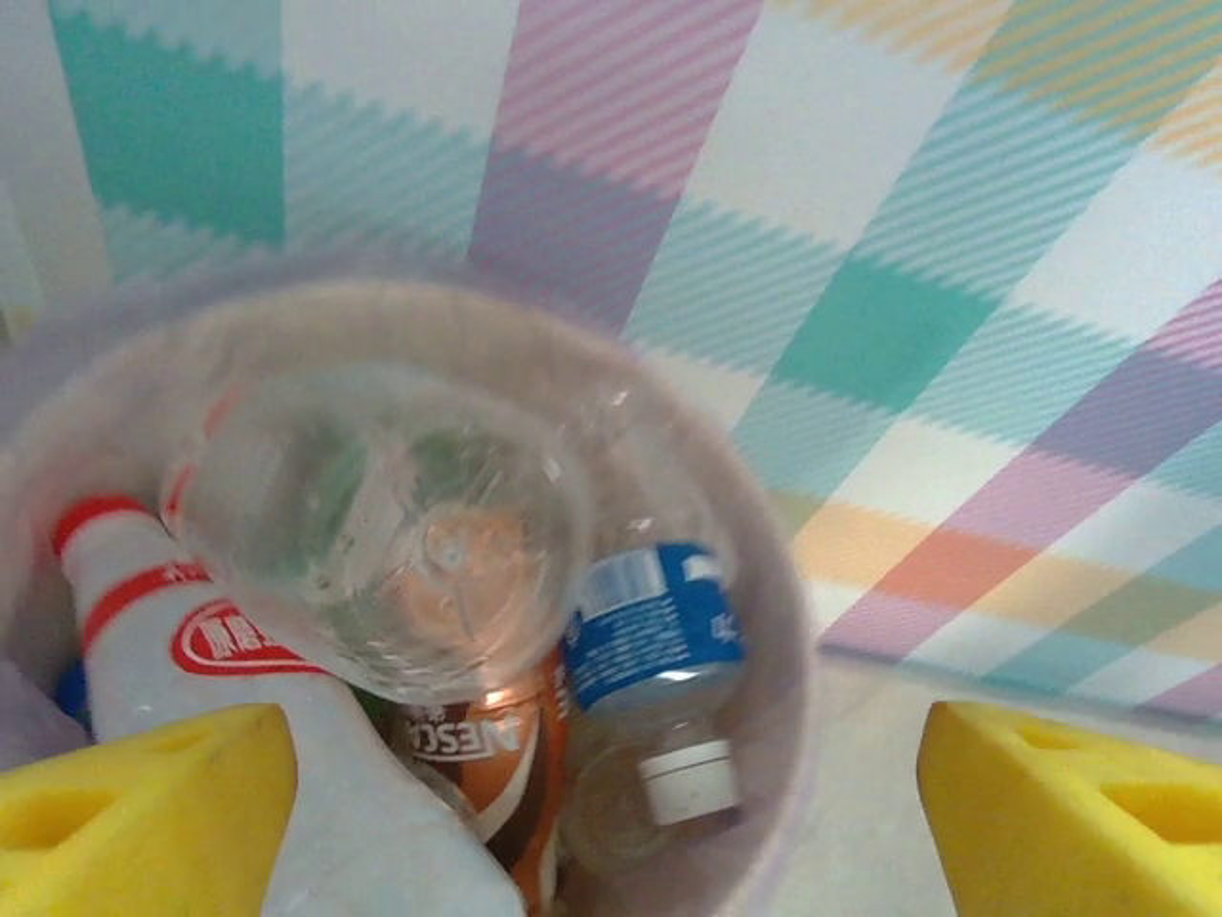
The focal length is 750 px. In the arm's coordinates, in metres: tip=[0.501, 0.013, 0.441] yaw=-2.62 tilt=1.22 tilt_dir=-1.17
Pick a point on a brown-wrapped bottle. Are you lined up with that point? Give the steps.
Brown-wrapped bottle: pixel (468, 747)
Spot straight below the gripper: (477, 903)
Error right in the image ≈ 0.004 m
Error up in the image ≈ 0.058 m
Image right, in the arm's axes = (cos(yaw), sin(yaw)) = (cos(-2.62), sin(-2.62)) = (-0.867, -0.498)
Image up, in the arm's axes = (-sin(yaw), cos(yaw)) = (0.498, -0.867)
Move = error right × image right + error up × image up = 0.004 × (-0.867, -0.498) + 0.058 × (0.498, -0.867) = (0.025, -0.052) m
New position = tip + move = (0.501, 0.013) + (0.025, -0.052) = (0.526, -0.039) m
Length of the move = √(0.025² + (-0.052)²) = 0.058 m
Lined up (within 0.02 m)? 0.058 ≥ 0.02, so no
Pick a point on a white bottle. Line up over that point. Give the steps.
White bottle: pixel (180, 650)
Spot straight below the gripper: (477, 903)
Error right in the image ≈ -0.078 m
Error up in the image ≈ 0.059 m
Image right, in the arm's axes = (cos(yaw), sin(yaw)) = (cos(-2.62), sin(-2.62)) = (-0.867, -0.498)
Image up, in the arm's axes = (-sin(yaw), cos(yaw)) = (0.498, -0.867)
Move = error right × image right + error up × image up = -0.078 × (-0.867, -0.498) + 0.059 × (0.498, -0.867) = (0.097, -0.012) m
New position = tip + move = (0.501, 0.013) + (0.097, -0.012) = (0.598, 0.001) m
Length of the move = √(0.097² + (-0.012)²) = 0.098 m
Lined up before moving (within 0.02 m)? 0.098 ≥ 0.02, so no
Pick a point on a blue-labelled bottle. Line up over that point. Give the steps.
Blue-labelled bottle: pixel (650, 631)
Spot straight below the gripper: (477, 903)
Error right in the image ≈ 0.056 m
Error up in the image ≈ 0.091 m
Image right, in the arm's axes = (cos(yaw), sin(yaw)) = (cos(-2.62), sin(-2.62)) = (-0.867, -0.498)
Image up, in the arm's axes = (-sin(yaw), cos(yaw)) = (0.498, -0.867)
Move = error right × image right + error up × image up = 0.056 × (-0.867, -0.498) + 0.091 × (0.498, -0.867) = (-0.003, -0.107) m
New position = tip + move = (0.501, 0.013) + (-0.003, -0.107) = (0.498, -0.094) m
Length of the move = √((-0.003)² + (-0.107)²) = 0.107 m
Lined up before moving (within 0.02 m)? 0.107 ≥ 0.02, so no
